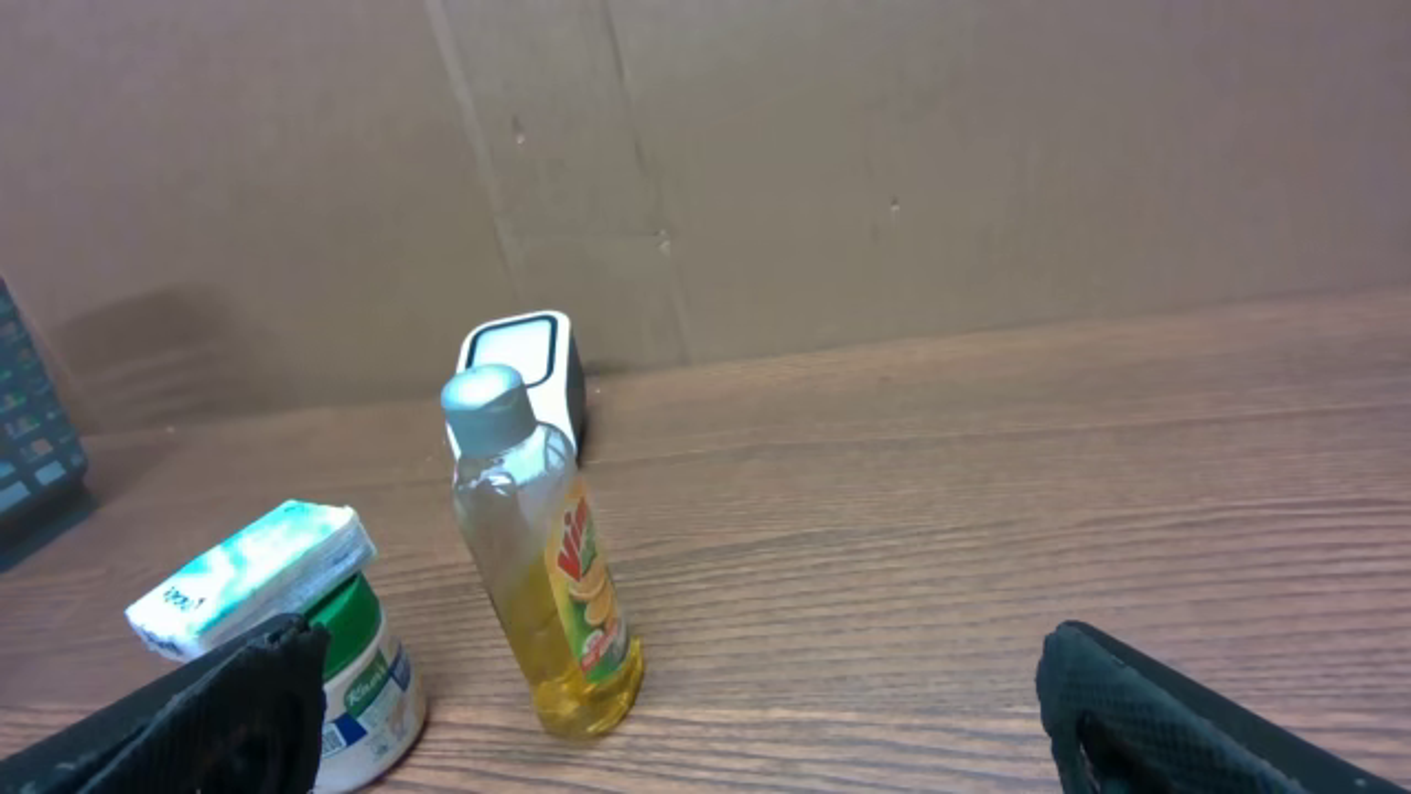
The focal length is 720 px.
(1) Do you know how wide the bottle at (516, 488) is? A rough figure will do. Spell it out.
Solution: Five centimetres.
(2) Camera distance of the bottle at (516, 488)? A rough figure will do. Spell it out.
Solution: Twenty-six centimetres.
